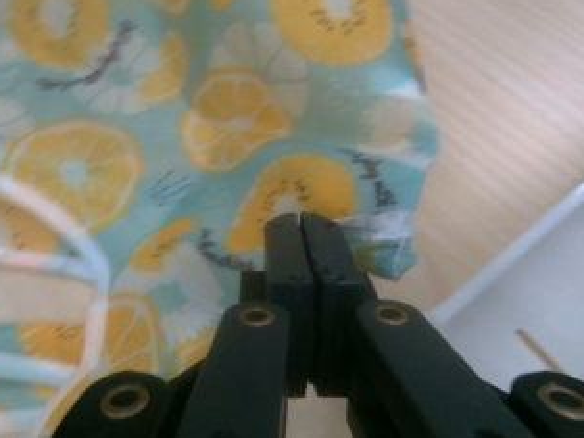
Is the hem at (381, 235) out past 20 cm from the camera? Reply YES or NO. NO
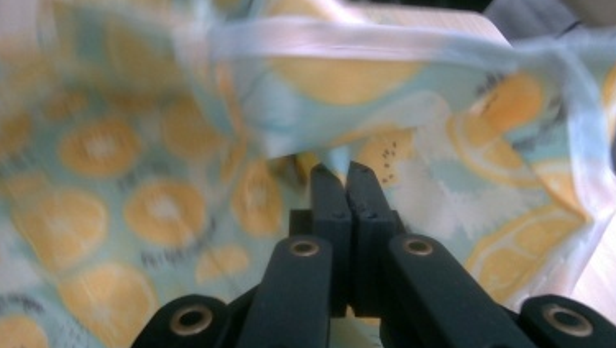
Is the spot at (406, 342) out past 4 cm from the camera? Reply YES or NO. YES
